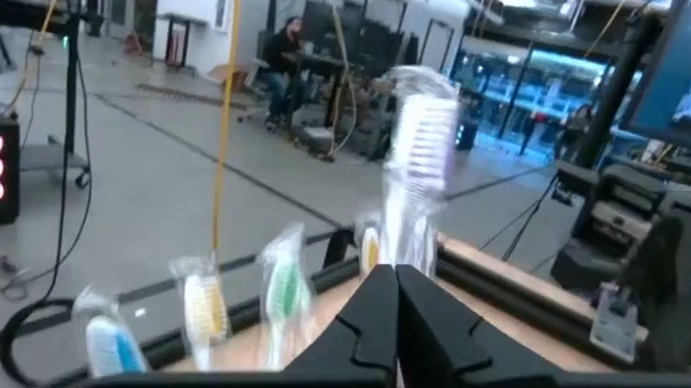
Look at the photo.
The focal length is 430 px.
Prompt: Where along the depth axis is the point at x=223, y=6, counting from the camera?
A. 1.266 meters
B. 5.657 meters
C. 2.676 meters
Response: B.

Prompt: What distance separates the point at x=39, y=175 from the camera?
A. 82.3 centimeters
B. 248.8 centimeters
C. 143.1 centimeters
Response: B.

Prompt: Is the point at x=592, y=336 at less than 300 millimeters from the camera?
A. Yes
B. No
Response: B.

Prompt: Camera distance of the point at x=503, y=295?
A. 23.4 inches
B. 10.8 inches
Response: A.

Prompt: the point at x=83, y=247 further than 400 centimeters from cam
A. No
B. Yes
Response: A.

